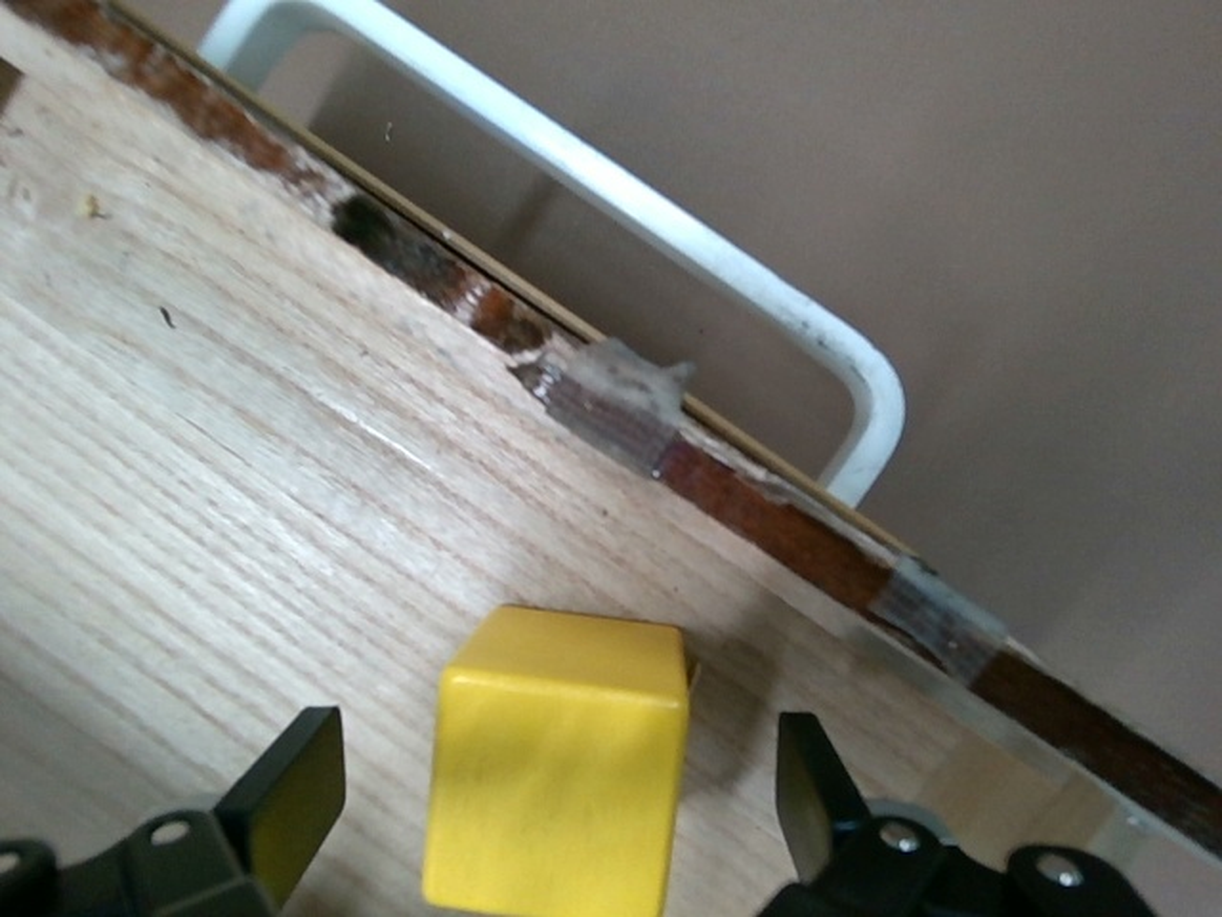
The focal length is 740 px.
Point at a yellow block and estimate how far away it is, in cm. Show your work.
Position in the image: (562, 707)
Edges: (434, 751), (679, 781)
Apparent size = √((679 − 434)² + (781 − 751)²) = 247 px
True size ≈ 4.8 cm
Distance = focal length × true size ÷ apparent size = 740 × 4.8 ÷ 247 = 14.4 cm
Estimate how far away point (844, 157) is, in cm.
27.9
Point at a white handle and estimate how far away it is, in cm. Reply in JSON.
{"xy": [252, 33], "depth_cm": 15.5}
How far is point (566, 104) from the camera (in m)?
0.287
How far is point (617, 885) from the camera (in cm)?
14.3
